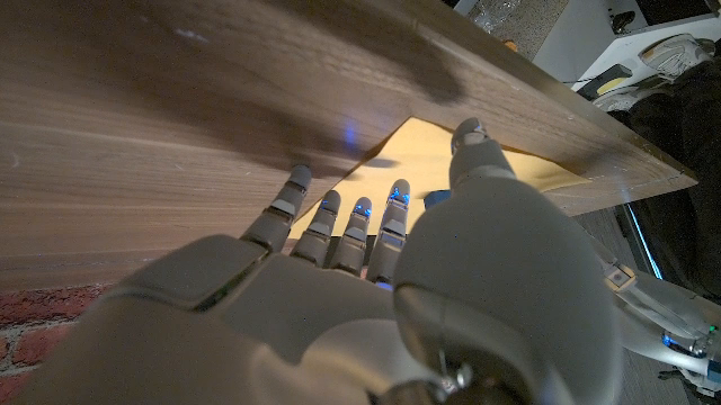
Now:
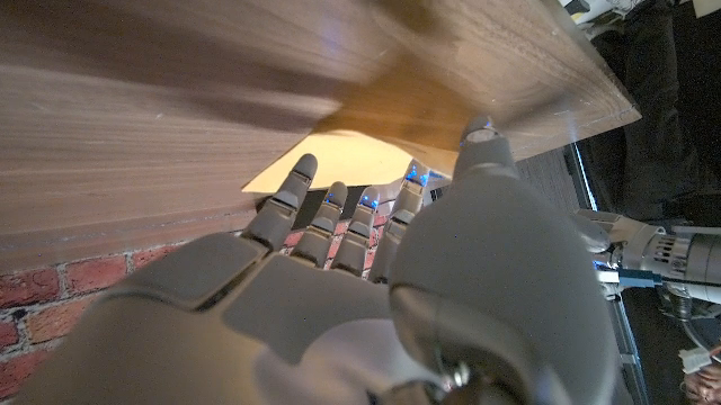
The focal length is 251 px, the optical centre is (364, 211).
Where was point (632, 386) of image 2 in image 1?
out of view
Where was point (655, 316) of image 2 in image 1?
out of view
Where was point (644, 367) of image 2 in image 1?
out of view
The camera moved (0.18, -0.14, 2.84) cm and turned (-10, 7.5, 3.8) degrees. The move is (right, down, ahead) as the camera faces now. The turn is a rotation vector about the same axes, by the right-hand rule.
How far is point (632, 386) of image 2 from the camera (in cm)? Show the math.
Match in image 1: out of view, so can't triangulate
Depth by eye: about 144.2 cm
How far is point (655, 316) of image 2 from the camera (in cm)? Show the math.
Match in image 1: out of view, so can't triangulate
Depth by eye: about 134.0 cm
